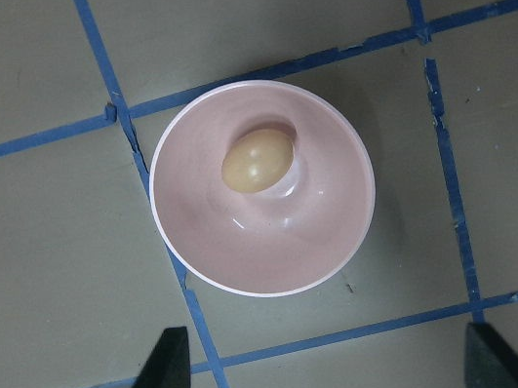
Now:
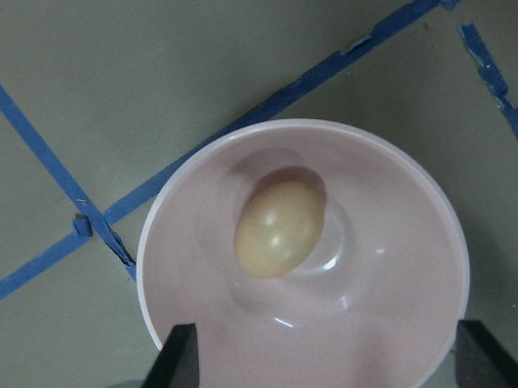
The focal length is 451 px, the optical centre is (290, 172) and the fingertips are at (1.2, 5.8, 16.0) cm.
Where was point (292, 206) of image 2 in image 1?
[273, 148]
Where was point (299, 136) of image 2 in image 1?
[291, 99]
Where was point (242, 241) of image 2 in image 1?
[230, 161]
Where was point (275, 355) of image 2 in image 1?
[225, 243]
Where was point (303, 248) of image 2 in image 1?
[270, 180]
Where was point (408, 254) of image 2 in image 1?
[338, 204]
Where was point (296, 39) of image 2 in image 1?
[309, 29]
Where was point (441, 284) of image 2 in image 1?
[353, 227]
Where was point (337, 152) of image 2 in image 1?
[312, 118]
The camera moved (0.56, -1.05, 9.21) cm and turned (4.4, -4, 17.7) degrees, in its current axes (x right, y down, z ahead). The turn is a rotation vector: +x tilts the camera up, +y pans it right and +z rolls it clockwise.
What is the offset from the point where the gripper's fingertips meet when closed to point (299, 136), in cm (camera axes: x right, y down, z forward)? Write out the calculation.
Same point in image 1: (291, 99)
Lens distortion: small
Corrected for the turn = (291, 99) rotated by (-4.4, 4, -17.7) degrees = (305, 132)
Parallax in x = 305 - 299 = 6 px, too small to triangulate
Estimated depth ~ 21.4 cm
Right of the camera = (x - centre x) * depth / focal length = (299 - 290) * 21.4 / 451 = 0.4 cm
Down from the camera = (y - centre y) * depth / focal length = (136 - 172) * 21.4 / 451 = -1.7 cm
From the fingertips = (right, down, depth) - fingertips = (0.4, -1.7, 21.4) - (1.2, 5.8, 16.0) = (-0.8, -7.5, 5.4) cm
Would closing now pinch that exact spot? no
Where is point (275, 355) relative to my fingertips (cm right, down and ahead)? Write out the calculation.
Same point in image 1: (225, 243)
Lens distortion: small
Corrected for the turn = (225, 243) rotated by (-4.4, 4, -17.7) degrees = (286, 290)
Parallax in y = 290 - 355 = -65 px
Pixels from centre = 290 - 172 = 118 px
Depth = (focal length * move down - pixels from centre * move ahead) / parallax = (451 * (-1.05) - 118 * 9.21) / (-65) = (-473.55 - 1086.78) / (-65) = -1560.33 / (-65) = 24.0 cm
Right of the camera = (x - centre x) * depth / focal length = (275 - 290) * 24.0 / 451 = -0.8 cm
Down from the camera = (y - centre y) * depth / focal length = (355 - 172) * 24.0 / 451 = 9.7 cm
From the fingertips = (right, down, depth) - fingertips = (-0.8, 9.7, 24.0) - (1.2, 5.8, 16.0) = (-2.0, 3.9, 8.0) cm
Would closing now pinch that exact spot? no
